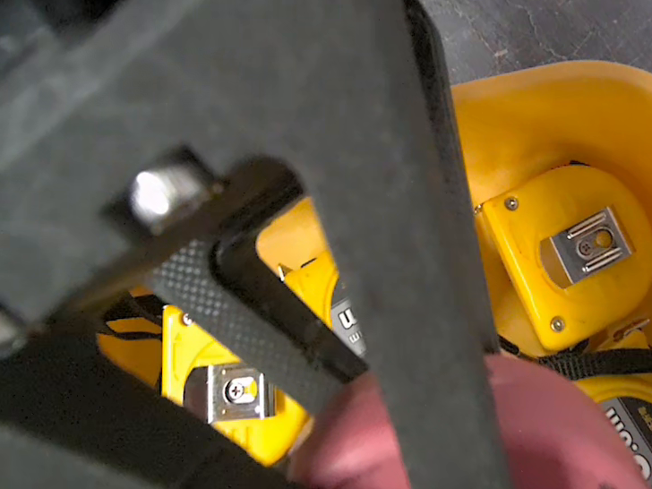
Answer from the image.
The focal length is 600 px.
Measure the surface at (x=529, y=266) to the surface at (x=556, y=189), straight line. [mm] 28 mm
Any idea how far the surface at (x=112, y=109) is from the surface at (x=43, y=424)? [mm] 31 mm
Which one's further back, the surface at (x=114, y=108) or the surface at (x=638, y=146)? the surface at (x=638, y=146)
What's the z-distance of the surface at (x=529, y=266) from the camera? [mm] 207 mm
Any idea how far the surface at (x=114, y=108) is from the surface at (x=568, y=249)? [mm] 185 mm
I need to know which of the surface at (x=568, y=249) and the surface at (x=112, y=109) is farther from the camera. the surface at (x=568, y=249)
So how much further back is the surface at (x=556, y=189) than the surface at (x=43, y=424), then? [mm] 143 mm
